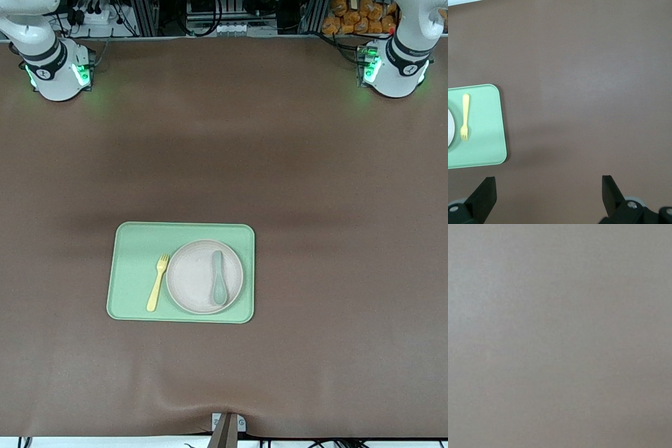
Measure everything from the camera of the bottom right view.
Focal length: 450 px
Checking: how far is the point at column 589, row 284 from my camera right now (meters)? Approx. 0.633 m.
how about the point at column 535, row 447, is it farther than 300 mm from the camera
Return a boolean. True
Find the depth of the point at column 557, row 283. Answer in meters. Approx. 0.634 m.
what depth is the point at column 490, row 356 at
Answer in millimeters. Approx. 638 mm.
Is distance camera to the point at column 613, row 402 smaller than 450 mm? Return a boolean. False
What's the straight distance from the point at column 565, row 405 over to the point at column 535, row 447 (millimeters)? Approx. 75 mm.
